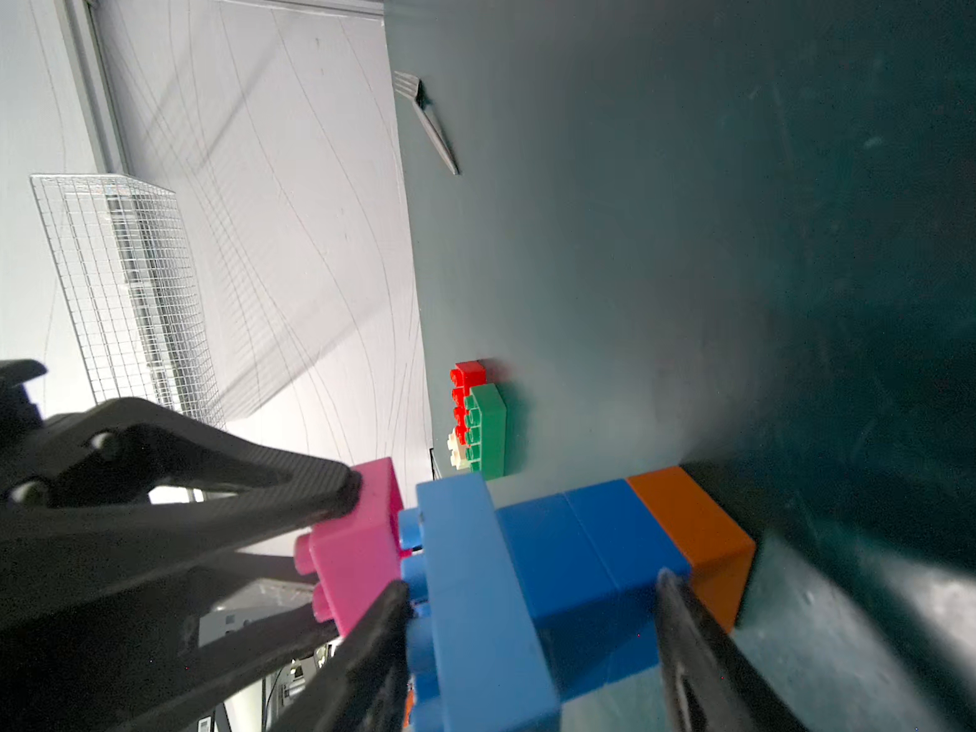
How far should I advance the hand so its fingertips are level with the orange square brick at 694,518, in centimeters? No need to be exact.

About 2 centimeters, forward only.

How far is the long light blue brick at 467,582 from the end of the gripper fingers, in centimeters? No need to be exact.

approx 2 centimeters

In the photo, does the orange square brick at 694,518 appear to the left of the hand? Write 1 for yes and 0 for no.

0

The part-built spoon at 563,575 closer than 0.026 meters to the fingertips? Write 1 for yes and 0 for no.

1

